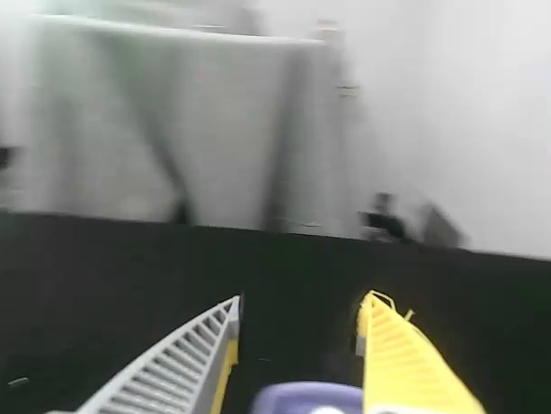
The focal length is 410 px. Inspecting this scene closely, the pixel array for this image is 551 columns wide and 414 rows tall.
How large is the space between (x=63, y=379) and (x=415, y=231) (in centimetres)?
140.6

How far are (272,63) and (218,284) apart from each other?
0.39 m

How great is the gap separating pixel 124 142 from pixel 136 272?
284mm

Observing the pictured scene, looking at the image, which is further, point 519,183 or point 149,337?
point 519,183

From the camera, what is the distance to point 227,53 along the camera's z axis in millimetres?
624

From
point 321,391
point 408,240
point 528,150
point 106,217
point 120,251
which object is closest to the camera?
point 321,391

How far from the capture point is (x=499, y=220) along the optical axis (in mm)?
1137

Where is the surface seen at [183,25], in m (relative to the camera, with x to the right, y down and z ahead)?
(-0.141, -0.279, 0.628)

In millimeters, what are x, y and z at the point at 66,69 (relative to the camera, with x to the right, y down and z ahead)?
(-301, -197, 582)

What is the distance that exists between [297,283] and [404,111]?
1.51 m

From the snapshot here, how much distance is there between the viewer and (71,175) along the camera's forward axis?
2.071 feet

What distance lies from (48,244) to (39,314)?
10.8 centimetres

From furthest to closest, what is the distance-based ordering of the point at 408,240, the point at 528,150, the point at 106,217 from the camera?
the point at 408,240 > the point at 528,150 > the point at 106,217

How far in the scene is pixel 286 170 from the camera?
777 mm

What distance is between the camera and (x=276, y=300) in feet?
1.41

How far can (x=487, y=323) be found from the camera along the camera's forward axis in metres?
0.44

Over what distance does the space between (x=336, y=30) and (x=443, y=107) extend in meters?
0.60

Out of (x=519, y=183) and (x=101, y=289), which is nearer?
(x=101, y=289)

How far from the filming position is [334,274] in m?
0.48

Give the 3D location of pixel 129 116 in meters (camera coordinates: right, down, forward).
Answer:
(-0.229, -0.142, 0.639)

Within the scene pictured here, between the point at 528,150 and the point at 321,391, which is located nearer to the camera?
the point at 321,391

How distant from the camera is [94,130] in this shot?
624mm

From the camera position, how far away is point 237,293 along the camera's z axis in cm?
43.2
